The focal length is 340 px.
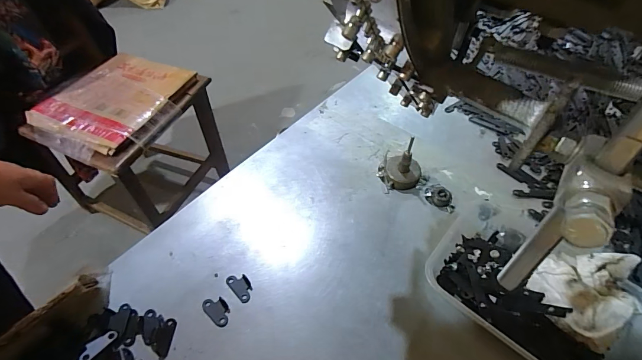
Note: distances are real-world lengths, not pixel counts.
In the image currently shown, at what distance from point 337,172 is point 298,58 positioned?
6.317ft

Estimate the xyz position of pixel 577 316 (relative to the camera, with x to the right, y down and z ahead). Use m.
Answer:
(0.202, 0.108, 0.271)

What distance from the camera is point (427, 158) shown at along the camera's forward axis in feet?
1.347

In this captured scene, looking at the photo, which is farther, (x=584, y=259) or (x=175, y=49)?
(x=175, y=49)

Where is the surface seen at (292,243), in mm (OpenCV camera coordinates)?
(-29, 64, 344)

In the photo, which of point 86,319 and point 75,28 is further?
point 75,28

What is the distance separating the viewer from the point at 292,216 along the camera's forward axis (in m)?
0.363

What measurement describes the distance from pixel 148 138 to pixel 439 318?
0.843 m

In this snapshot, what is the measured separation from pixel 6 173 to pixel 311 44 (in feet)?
6.523

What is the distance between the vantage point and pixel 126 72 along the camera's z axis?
1.013 meters

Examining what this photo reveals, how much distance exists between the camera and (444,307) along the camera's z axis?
30.6 centimetres

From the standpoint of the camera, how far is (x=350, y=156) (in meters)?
0.413

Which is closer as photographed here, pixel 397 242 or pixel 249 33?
pixel 397 242

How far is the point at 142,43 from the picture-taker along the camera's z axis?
2.075 meters

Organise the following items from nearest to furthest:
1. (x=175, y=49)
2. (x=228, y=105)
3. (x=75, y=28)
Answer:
1. (x=75, y=28)
2. (x=228, y=105)
3. (x=175, y=49)

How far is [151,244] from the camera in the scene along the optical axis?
34.3cm

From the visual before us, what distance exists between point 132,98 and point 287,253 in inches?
32.90

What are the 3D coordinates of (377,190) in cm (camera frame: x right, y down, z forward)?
(6.3, 1.2, 38.4)

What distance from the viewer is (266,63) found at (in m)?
2.198

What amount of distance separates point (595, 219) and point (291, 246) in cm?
26.1

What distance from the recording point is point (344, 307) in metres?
0.306

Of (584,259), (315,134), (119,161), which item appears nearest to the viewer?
(584,259)

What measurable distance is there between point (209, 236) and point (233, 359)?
0.392 feet
